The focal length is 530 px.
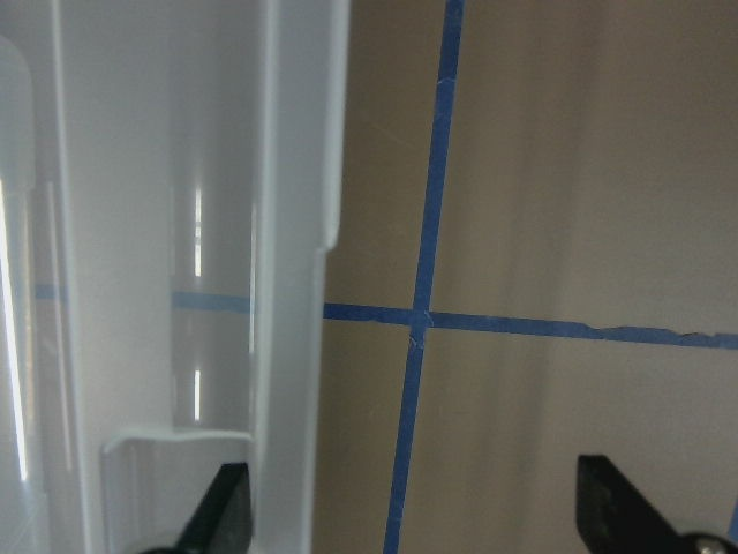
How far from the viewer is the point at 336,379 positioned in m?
0.328

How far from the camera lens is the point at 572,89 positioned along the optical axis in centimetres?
29.4

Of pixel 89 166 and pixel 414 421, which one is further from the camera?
pixel 414 421

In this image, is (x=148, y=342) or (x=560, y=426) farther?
(x=560, y=426)

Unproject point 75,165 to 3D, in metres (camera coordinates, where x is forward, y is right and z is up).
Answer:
(0.291, -0.164, 0.059)

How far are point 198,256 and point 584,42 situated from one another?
24.4cm

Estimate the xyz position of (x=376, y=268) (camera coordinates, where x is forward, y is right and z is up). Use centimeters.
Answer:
(31.3, 0.0, 0.3)

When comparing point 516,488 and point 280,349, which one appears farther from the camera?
point 516,488

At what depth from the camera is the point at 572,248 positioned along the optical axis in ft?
1.033

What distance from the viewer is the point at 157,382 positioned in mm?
322

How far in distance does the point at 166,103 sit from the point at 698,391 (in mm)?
364

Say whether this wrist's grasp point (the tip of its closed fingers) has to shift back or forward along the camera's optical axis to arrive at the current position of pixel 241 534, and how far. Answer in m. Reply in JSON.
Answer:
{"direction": "back", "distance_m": 0.025}

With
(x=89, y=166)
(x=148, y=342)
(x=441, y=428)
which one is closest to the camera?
(x=89, y=166)

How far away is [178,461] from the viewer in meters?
0.335

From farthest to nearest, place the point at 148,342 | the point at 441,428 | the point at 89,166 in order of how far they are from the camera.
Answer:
1. the point at 441,428
2. the point at 148,342
3. the point at 89,166

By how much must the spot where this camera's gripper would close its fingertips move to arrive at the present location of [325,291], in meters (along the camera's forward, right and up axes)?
(0.155, -0.040, 0.049)

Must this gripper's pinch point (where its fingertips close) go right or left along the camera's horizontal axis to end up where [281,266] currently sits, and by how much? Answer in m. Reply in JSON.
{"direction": "left", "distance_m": 0.065}

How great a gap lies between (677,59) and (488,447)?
9.97 inches

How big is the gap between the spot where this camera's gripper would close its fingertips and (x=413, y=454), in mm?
191

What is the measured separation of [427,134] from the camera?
0.971 feet

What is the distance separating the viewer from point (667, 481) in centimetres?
35.5

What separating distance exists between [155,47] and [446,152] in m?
0.165

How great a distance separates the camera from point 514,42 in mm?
287

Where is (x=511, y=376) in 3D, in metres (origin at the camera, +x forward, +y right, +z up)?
(0.332, 0.084, -0.064)

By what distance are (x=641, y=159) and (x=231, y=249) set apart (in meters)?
0.240

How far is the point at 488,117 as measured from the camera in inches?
11.63

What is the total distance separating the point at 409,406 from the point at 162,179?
199 millimetres
